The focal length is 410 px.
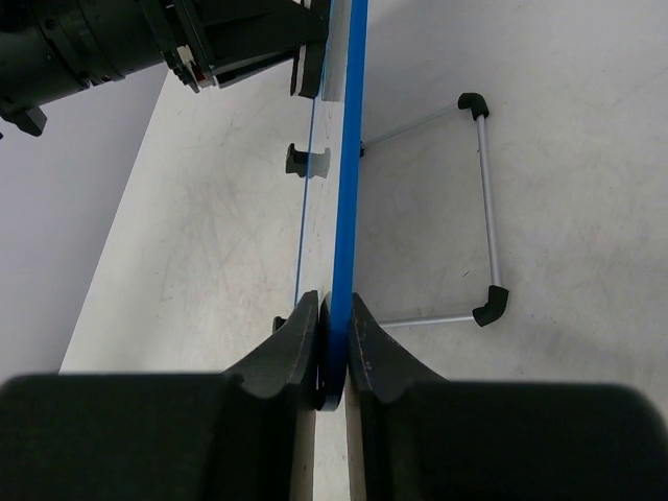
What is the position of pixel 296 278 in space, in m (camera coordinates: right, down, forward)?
(-0.033, 0.019, 0.349)

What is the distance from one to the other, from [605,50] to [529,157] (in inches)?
2.83

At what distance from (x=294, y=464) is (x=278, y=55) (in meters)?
0.280

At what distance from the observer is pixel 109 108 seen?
0.666 meters

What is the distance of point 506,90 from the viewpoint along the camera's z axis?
271 mm

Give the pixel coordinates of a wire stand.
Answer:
(487,204)

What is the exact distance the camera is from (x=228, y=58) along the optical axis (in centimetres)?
24.0

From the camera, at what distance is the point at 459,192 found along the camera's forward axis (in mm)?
273

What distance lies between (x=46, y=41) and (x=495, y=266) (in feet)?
0.946

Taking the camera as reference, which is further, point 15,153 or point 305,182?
point 15,153

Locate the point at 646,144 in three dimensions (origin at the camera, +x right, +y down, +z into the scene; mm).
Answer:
(163, -58, 211)

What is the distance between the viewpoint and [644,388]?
0.186 m

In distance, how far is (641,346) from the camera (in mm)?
191

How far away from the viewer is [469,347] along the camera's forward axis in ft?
0.797

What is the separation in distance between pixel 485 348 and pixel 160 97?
2.208 ft

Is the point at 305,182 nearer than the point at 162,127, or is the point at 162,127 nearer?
the point at 305,182

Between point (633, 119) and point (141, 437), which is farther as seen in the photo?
point (633, 119)

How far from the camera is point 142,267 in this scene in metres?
0.560
